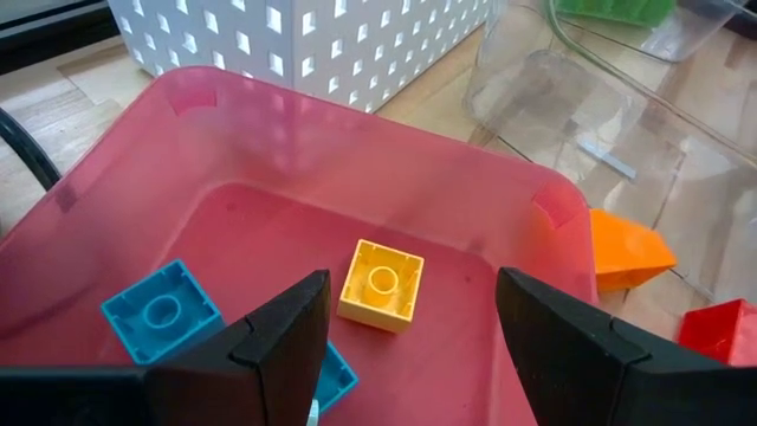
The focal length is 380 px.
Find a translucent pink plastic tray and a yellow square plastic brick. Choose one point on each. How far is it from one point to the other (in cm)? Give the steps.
Translucent pink plastic tray: pixel (240, 178), depth ≈ 21.1 cm
Yellow square plastic brick: pixel (380, 291), depth ≈ 16.5 cm
Offset across the image ≈ 9.4 cm
Depth offset = 21.1 − 16.5 = 4.6 cm
Straight-line distance = √(offset across the image² + depth offset²) = √(9.4² + 4.6²) = 10.5 cm
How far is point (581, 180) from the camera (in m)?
0.265
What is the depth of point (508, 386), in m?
0.178
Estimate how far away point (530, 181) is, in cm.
17.1
